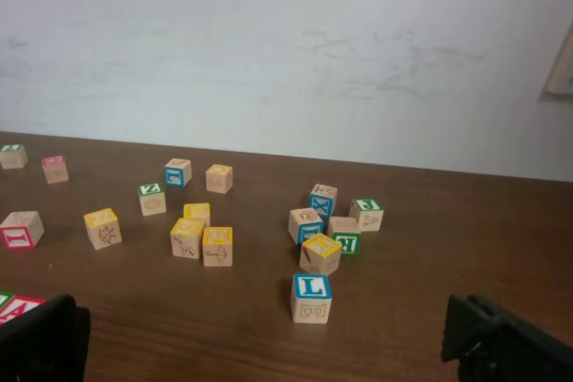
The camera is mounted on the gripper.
the plain wooden block near (x=216, y=240) left or right of hand	left
tool tip to the cube near (x=101, y=221)	33.2 centimeters
the plain wooden block near (x=216, y=240) forward separation from the fingertips along the gripper's axis	23.3 centimeters
